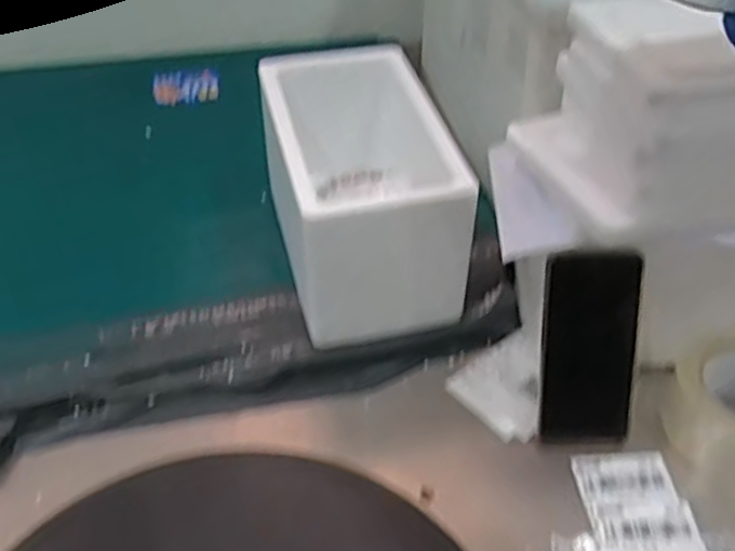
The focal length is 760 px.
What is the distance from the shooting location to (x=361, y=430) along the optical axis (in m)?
0.640

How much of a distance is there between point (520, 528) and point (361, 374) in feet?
0.627

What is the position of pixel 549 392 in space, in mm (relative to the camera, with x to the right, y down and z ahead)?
(149, 96, 617)

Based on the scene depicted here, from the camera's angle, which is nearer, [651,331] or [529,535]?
[529,535]

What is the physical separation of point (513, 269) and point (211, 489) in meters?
0.353

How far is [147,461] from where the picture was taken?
0.619m

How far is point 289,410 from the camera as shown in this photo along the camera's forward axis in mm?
661

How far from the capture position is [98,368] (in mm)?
658

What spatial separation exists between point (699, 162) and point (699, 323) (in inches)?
5.69

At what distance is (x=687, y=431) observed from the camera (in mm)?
621

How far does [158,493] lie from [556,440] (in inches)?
12.70

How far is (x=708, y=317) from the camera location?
2.130ft

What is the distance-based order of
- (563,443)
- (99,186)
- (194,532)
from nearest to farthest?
1. (194,532)
2. (563,443)
3. (99,186)

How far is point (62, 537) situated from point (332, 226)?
312 millimetres

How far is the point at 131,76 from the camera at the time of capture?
1017 mm

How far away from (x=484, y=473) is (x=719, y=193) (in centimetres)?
29.2

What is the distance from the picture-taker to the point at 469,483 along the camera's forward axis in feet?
1.987

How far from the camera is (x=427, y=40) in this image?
1067 millimetres

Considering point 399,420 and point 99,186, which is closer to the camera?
point 399,420

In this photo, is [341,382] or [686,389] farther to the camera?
[341,382]

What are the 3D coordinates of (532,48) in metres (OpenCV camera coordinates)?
(0.149, -0.206, 0.684)

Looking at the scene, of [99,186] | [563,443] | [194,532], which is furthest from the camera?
[99,186]

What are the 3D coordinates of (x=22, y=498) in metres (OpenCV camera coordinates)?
(-0.273, 0.177, 0.598)
